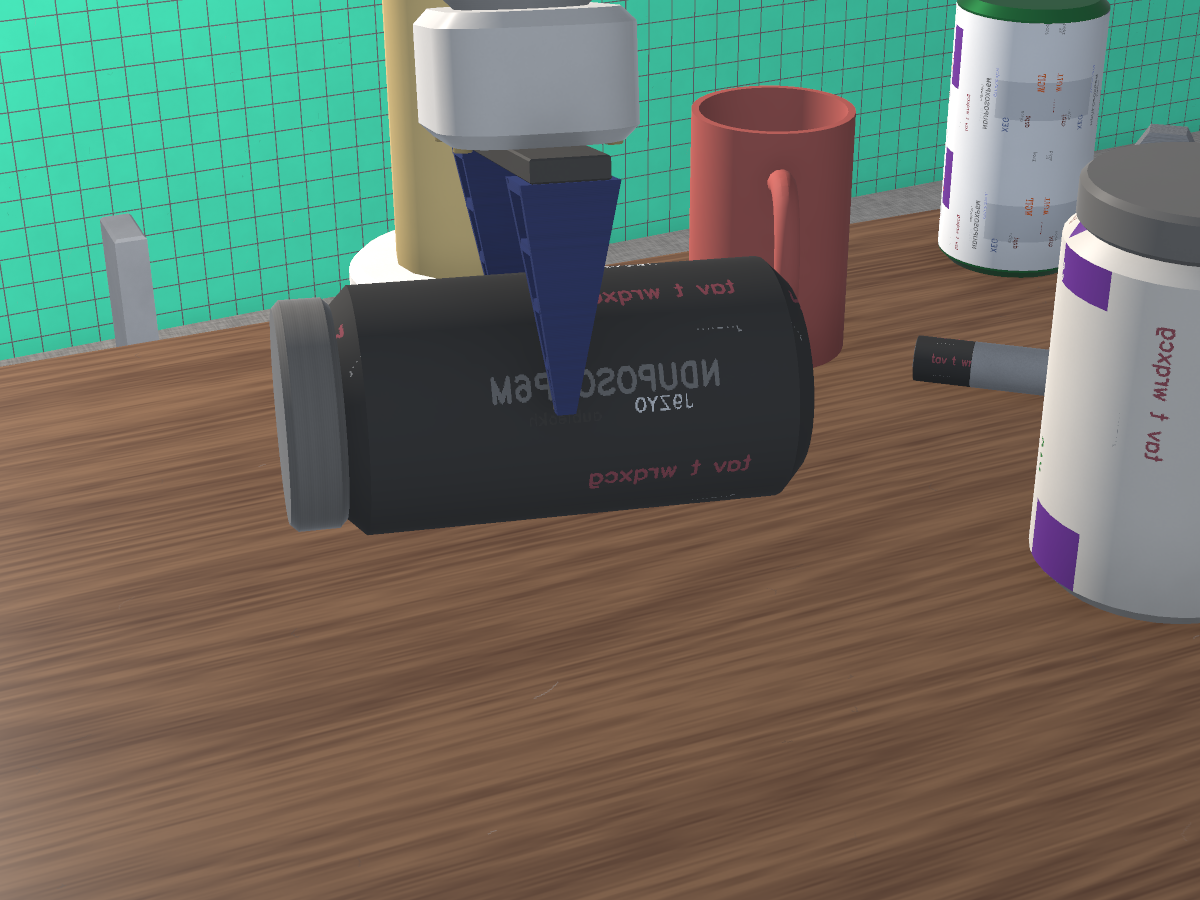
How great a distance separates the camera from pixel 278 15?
2866 mm

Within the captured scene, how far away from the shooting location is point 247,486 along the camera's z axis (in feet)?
2.287

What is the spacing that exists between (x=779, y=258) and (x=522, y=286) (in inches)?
9.24

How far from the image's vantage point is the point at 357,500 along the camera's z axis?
496 mm

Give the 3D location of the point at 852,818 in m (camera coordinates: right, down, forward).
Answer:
(0.069, 0.100, 0.524)

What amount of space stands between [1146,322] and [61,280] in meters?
2.512

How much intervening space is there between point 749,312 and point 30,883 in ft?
0.786

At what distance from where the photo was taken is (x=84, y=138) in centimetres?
280.5

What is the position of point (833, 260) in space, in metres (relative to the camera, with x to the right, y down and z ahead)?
(0.093, -0.076, 0.771)

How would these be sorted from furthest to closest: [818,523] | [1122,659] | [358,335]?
[818,523]
[1122,659]
[358,335]

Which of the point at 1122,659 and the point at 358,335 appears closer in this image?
the point at 358,335

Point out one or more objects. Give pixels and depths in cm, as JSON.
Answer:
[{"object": "battery", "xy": [980, 365], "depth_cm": 75.7}, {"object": "mug", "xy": [778, 193], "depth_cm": 72.4}]

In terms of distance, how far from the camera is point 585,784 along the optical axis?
21.17 inches

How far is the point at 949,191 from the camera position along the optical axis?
0.875 metres

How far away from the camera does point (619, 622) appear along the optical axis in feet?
2.012

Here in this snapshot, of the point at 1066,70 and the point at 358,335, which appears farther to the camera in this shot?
the point at 1066,70

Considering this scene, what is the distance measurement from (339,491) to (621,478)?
0.074 meters

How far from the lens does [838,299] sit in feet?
2.572
